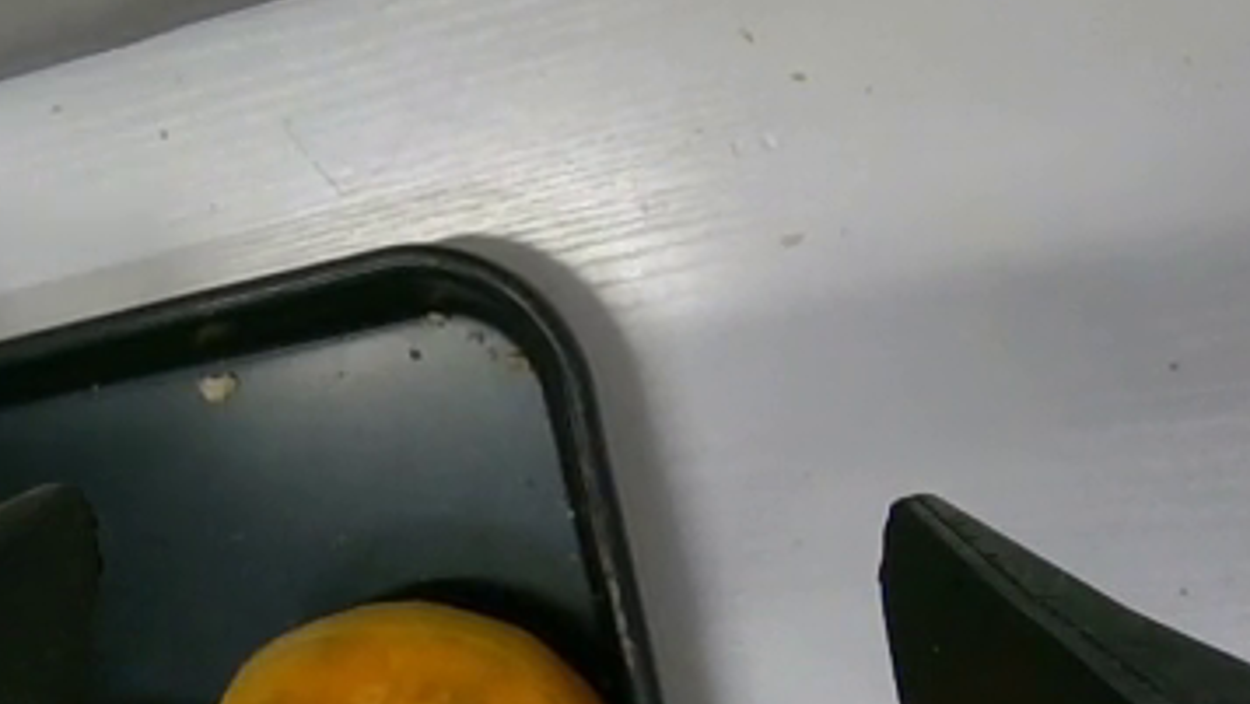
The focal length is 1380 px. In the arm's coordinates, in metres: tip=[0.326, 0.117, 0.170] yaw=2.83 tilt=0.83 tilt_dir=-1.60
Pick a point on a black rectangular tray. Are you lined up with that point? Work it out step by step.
Black rectangular tray: pixel (299, 446)
Spot straight below the gripper: (721, 378)
Error right in the picture ≈ -0.098 m
Error up in the picture ≈ -0.019 m
Picture right, in the arm's axes = (cos(yaw), sin(yaw)) = (cos(2.83), sin(2.83)) = (-0.952, 0.307)
Picture up, in the arm's axes = (-sin(yaw), cos(yaw)) = (-0.307, -0.952)
Move = error right · picture right + error up · picture up = -0.098 · (-0.952, 0.307) + (-0.019) · (-0.307, -0.952) = (0.099, -0.012) m
Goal = tip + move = (0.326, 0.117) + (0.099, -0.012) = (0.425, 0.105) m
Distance to move = √(0.099² + (-0.012)²) = 0.100 m
Lined up (within 0.02 m)? 0.100 ≥ 0.02, so no
